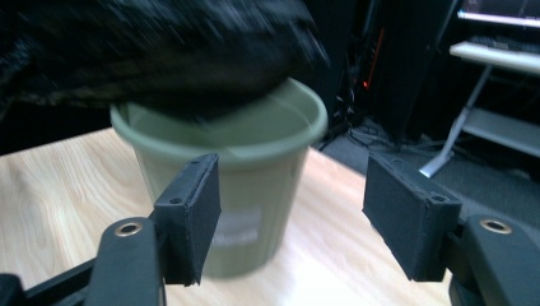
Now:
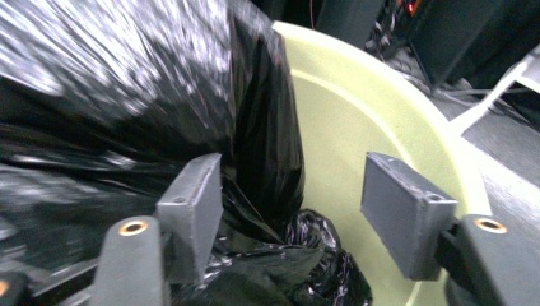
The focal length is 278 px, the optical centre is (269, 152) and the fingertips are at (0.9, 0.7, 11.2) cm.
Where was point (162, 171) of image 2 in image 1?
[178, 102]
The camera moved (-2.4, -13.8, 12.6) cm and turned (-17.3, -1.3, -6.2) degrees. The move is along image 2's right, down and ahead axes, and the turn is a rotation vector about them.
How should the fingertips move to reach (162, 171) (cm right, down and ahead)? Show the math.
In image 1: (178, 102)
Lens distortion: small
With the camera's turn undone = (178, 102) rotated by (17.3, 1.3, 6.2) degrees = (186, -3)
Disparity in y = -3 − 171 = -174 px
Pixels from centre = -3 − 152 = -155 px
Depth = (focal length × move down − pixels from centre × move ahead) / disparity = (278 × (-13.8) − (-155) × 12.6) / (-174) = (-3836.4 − (-1953)) / (-174) = -1883.4 / (-174) = 10.8 cm
Right of the camera = (x − centre x) × depth / focal length = (162 − 269) × 10.8 / 278 = -4.2 cm
Down from the camera = (y − centre y) × depth / focal length = (171 − 152) × 10.8 / 278 = 0.7 cm
Offset = (right, down, depth) − fingertips = (-4.2, 0.7, 10.8) − (0.9, 0.7, 11.2) = (-5.1, 0.0, -0.4) cm
Is that point where the fingertips would close? no
